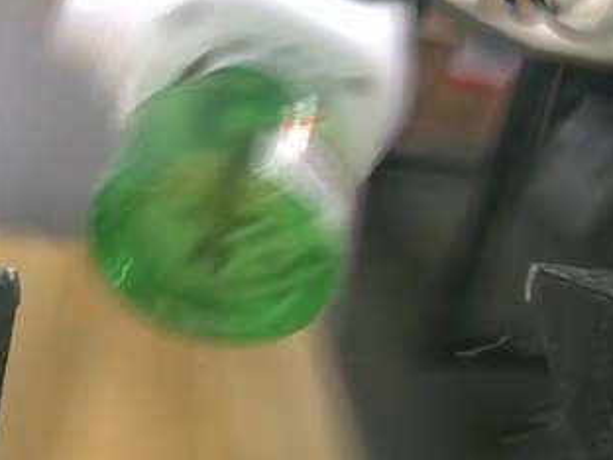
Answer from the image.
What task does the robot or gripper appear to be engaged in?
Handling a green, shiny object

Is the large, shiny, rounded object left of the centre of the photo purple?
Green

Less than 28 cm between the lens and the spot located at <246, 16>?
Yes.

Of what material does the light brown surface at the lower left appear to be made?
Wood

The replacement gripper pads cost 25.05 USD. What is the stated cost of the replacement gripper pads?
The replacement gripper pads cost 25.05 USD.

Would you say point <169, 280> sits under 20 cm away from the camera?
Yes.

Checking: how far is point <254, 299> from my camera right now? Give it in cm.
13.6

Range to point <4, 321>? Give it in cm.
9.6

